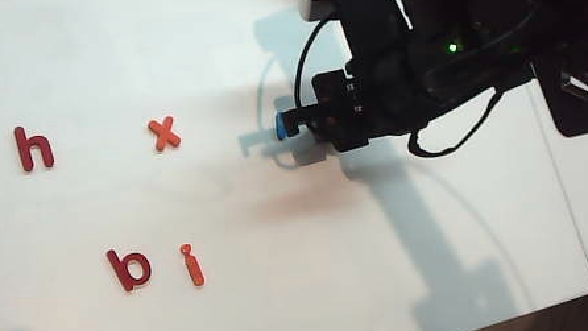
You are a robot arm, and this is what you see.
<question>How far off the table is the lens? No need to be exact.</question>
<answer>434 millimeters</answer>
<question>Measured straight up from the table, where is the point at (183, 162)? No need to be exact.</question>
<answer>0 millimeters</answer>
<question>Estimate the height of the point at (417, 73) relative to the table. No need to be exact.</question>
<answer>160 millimeters</answer>
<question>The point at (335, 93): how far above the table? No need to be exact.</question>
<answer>99 millimeters</answer>
